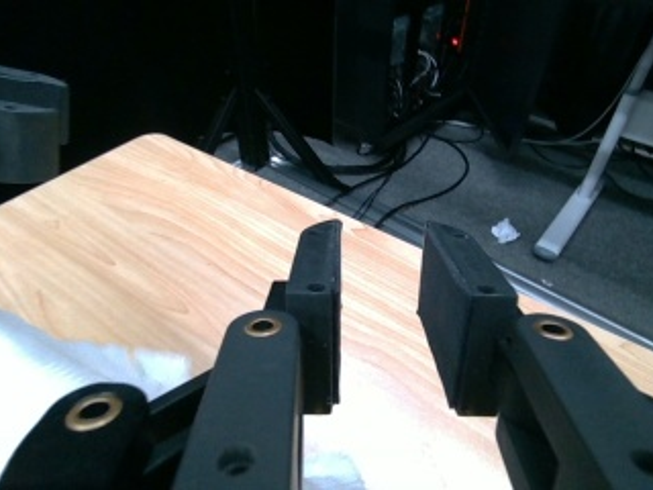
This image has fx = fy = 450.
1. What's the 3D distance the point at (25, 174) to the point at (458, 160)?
165.6 cm
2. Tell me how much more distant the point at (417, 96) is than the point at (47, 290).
127.4 cm
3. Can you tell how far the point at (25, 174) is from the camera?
14.4 cm
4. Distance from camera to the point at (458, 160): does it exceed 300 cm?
no
